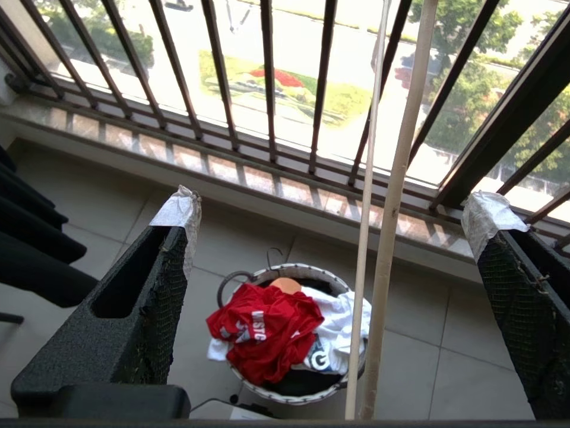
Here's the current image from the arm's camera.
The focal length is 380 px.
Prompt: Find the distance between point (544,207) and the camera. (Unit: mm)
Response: About 998 millimetres.

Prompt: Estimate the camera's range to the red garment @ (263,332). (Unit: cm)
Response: It's 90 centimetres away.

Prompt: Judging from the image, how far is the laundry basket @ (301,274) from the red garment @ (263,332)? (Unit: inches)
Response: Best guess: 9 inches.

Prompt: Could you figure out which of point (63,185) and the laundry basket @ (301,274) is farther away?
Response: Point (63,185) is more distant.

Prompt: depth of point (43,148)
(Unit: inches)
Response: Its depth is about 63 inches.

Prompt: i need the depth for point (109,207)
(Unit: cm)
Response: 152 centimetres or so.

